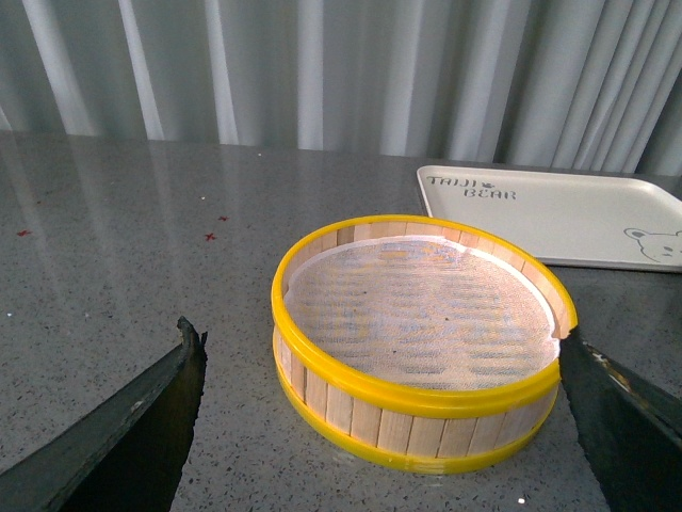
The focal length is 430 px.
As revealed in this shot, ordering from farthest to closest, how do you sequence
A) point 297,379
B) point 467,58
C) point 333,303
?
1. point 467,58
2. point 333,303
3. point 297,379

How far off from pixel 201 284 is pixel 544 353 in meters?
0.30

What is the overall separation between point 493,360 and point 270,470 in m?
0.17

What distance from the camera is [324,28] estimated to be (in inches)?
25.55

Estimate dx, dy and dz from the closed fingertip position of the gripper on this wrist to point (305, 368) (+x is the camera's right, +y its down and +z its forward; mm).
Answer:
(-30, 43, 158)

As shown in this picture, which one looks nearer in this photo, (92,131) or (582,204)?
(582,204)

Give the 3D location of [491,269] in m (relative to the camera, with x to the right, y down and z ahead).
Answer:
(0.136, 0.006, 0.380)

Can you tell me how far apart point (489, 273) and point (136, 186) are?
0.49 m

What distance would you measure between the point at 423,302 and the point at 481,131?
47.7cm

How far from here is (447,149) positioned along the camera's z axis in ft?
2.55

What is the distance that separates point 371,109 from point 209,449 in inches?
24.82

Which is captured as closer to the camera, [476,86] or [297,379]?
[297,379]

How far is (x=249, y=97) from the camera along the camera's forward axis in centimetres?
72.7

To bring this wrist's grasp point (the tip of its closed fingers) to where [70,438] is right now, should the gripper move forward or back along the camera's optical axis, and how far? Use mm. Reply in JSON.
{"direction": "back", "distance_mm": 36}

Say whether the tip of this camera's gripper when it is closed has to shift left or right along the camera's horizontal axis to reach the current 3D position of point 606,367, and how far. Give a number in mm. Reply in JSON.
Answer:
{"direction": "right", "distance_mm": 45}

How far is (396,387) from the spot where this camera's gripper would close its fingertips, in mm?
136

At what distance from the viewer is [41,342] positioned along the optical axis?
0.34 meters

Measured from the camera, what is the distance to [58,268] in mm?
423

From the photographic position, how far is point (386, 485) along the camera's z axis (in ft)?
0.82

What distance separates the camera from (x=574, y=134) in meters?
0.71

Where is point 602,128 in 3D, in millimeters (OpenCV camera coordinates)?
(438, -223, 702)

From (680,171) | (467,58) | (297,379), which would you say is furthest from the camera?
(680,171)

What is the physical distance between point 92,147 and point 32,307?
459 millimetres

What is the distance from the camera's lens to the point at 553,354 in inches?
11.31

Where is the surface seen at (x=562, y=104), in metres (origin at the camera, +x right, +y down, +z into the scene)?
(0.363, -0.258, 0.688)

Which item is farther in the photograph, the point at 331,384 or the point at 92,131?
the point at 92,131

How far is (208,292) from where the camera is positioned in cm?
39.9
